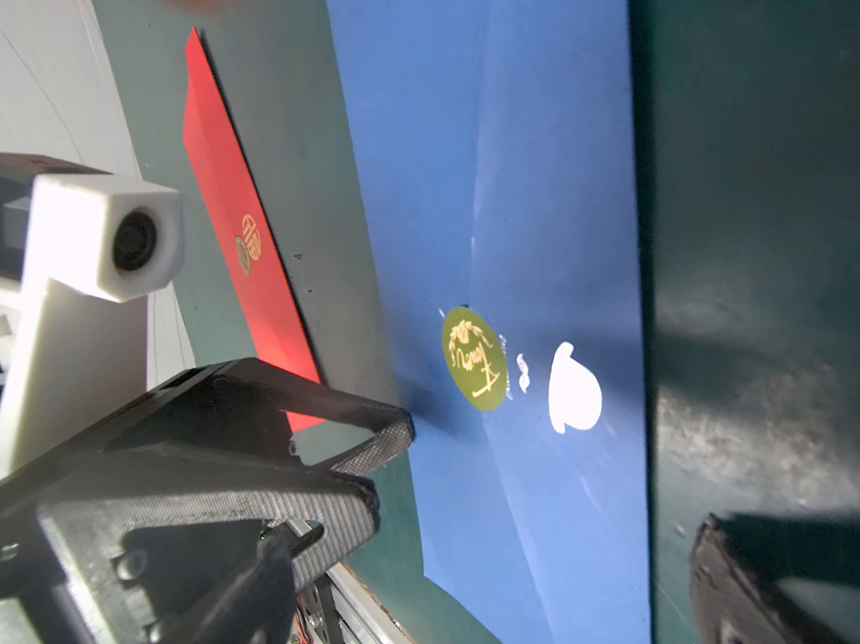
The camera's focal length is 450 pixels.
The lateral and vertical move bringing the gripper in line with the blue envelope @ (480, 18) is 0.2 centimetres left and 9.9 centimetres up.
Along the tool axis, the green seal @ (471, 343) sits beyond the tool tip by 5.6 centimetres.
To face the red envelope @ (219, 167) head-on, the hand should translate 16.9 centimetres left and 4.0 centimetres up.
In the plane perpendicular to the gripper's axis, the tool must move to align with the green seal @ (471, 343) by 0.5 centimetres left and 1.9 centimetres up.
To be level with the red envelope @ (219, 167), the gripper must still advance 22.5 centimetres.
